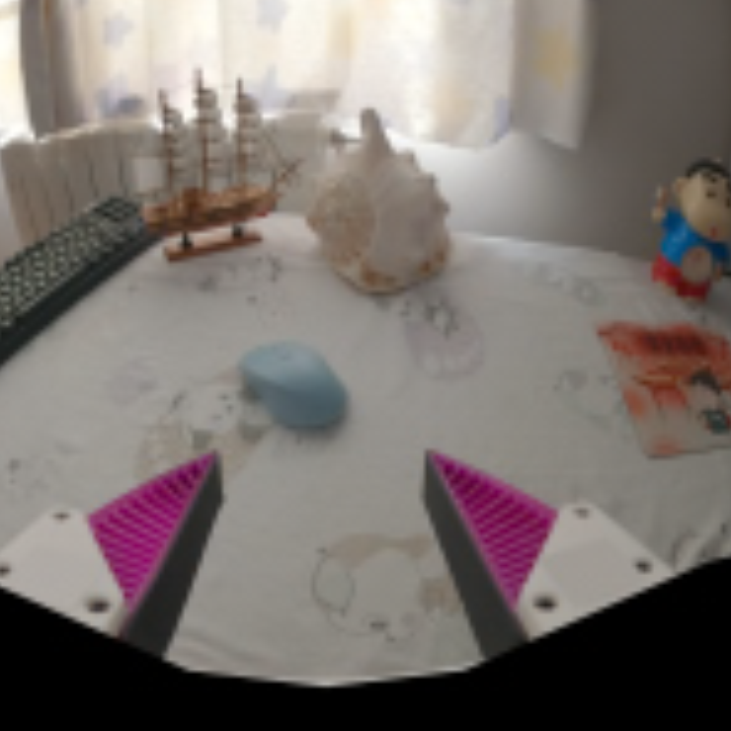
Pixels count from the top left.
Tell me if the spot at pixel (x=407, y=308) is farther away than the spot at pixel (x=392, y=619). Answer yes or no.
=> Yes.
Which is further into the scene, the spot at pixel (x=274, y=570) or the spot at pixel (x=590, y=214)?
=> spot at pixel (x=590, y=214)
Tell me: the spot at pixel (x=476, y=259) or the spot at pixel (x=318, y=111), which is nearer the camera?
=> spot at pixel (x=476, y=259)
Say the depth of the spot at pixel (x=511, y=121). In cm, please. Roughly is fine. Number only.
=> 68
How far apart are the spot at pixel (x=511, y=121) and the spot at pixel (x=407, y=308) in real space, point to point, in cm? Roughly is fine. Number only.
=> 49
